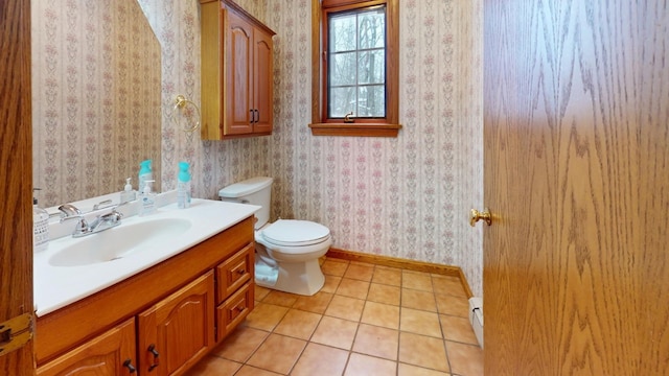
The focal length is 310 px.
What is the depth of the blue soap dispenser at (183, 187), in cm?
165.0
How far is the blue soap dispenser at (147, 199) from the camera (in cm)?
150.8
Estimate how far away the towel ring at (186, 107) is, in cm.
186.9
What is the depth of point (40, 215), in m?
1.056
